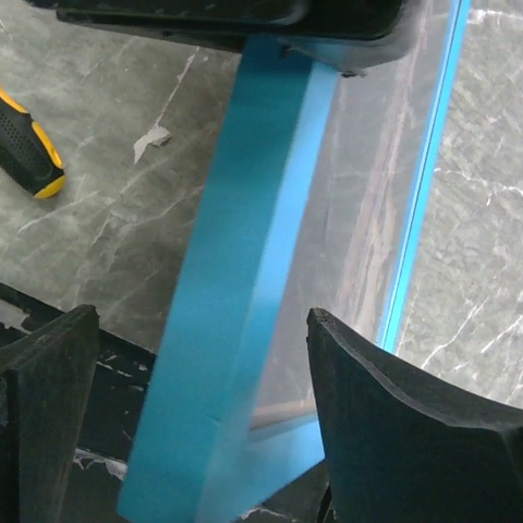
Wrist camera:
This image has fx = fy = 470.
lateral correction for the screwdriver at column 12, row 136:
left
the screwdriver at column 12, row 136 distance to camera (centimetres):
24.1
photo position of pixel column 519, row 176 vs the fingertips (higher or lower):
higher
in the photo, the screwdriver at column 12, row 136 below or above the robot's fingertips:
above
